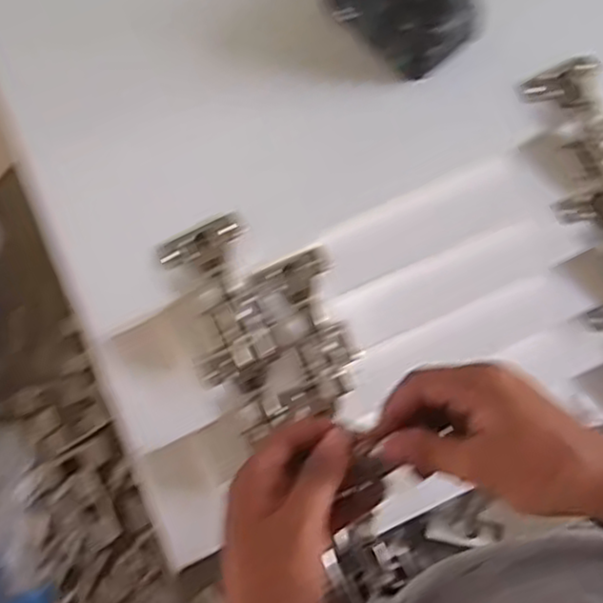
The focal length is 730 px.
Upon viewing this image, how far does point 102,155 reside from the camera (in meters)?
0.610

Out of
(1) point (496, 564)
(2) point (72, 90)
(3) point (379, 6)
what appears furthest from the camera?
(2) point (72, 90)

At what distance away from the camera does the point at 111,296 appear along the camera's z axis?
589 millimetres

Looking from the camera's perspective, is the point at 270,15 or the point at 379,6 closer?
the point at 379,6

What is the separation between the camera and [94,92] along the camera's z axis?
607mm

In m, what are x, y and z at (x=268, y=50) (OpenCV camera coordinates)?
(-0.029, -0.219, 0.619)

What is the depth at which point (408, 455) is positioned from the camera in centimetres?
40.3

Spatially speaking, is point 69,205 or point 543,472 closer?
point 543,472

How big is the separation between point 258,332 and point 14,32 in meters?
0.312

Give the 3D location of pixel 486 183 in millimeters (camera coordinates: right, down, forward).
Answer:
(150, -97, 589)

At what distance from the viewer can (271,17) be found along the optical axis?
613 mm

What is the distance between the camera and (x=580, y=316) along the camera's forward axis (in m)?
0.610

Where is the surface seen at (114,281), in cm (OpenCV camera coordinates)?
(-15.2, -1.8, 59.4)

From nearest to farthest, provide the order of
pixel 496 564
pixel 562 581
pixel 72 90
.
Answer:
pixel 562 581 < pixel 496 564 < pixel 72 90

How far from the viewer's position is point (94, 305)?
58.0cm

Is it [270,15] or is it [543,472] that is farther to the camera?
[270,15]

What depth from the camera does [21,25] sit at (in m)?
0.577

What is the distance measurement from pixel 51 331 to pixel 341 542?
307 mm

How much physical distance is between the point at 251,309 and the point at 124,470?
0.587ft

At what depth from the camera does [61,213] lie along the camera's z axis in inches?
23.13

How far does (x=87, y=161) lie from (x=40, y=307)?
138mm

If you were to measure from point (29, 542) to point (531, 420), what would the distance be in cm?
41.9

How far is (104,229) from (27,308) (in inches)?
4.22
